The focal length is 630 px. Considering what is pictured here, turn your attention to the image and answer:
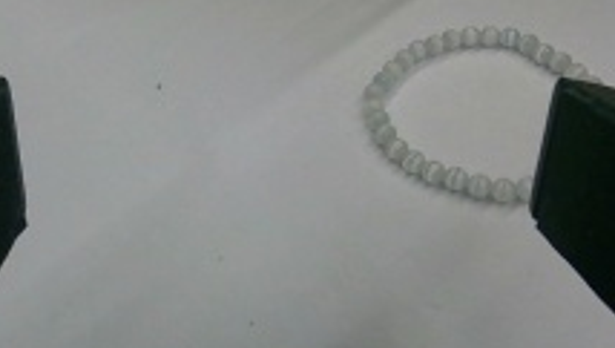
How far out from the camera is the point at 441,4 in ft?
0.70

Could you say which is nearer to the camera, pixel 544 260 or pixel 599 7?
pixel 544 260

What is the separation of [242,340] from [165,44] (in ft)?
0.37

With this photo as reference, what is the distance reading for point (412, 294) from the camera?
147mm

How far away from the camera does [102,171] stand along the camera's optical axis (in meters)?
0.18

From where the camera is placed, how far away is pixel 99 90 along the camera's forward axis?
0.649 feet

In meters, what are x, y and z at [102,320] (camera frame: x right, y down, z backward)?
(-0.049, 0.035, -0.146)

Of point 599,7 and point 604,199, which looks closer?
point 604,199

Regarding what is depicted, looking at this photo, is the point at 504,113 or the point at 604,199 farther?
the point at 504,113

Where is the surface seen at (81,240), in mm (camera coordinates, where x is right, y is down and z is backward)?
(-60, 18, -161)

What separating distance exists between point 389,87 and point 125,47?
93 mm

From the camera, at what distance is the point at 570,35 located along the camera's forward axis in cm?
19.8

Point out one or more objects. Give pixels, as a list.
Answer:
- bracelet [452, 113]

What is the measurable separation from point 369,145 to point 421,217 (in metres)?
0.03

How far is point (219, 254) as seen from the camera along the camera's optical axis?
0.16 m

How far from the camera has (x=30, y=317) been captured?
0.15 metres

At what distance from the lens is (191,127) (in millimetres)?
184

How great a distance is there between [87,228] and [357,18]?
0.369ft
